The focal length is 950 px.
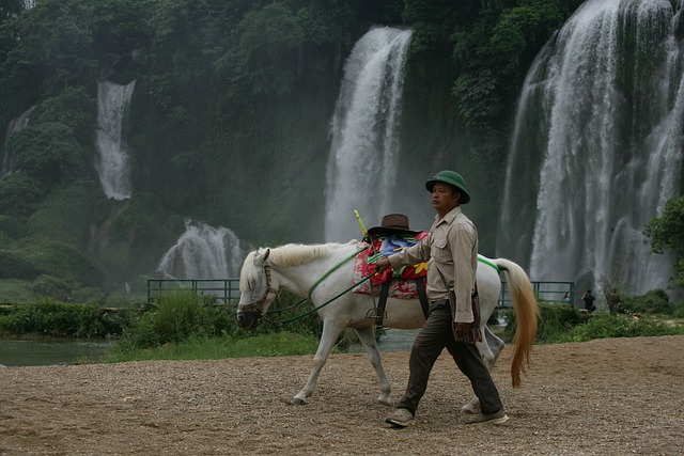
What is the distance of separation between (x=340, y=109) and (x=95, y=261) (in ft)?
42.0

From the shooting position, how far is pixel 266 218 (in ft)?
140

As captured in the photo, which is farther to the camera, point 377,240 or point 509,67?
point 509,67

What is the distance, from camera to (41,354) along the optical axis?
1905cm

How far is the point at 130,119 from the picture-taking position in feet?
156

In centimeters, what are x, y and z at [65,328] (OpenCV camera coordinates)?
(-700, 254, 2403)

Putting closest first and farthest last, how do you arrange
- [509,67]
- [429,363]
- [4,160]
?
[429,363]
[509,67]
[4,160]

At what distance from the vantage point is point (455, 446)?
677 centimetres

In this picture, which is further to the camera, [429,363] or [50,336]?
[50,336]

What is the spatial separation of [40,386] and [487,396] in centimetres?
451

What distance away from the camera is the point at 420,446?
674 centimetres

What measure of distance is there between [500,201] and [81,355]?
2055 centimetres

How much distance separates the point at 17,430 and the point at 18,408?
1.02 metres

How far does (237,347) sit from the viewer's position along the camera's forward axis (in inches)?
566

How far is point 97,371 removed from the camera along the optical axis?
1104 cm

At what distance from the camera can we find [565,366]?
11781 millimetres

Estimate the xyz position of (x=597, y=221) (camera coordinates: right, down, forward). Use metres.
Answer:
(8.18, -0.20, 30.31)

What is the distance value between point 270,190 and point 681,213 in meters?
22.5

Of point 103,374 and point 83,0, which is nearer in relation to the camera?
point 103,374

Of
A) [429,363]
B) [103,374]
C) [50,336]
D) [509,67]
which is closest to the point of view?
[429,363]

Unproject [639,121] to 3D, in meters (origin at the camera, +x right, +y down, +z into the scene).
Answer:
(9.42, -3.38, 30.05)

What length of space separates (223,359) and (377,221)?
83.2 feet

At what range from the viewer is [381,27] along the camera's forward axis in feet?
142
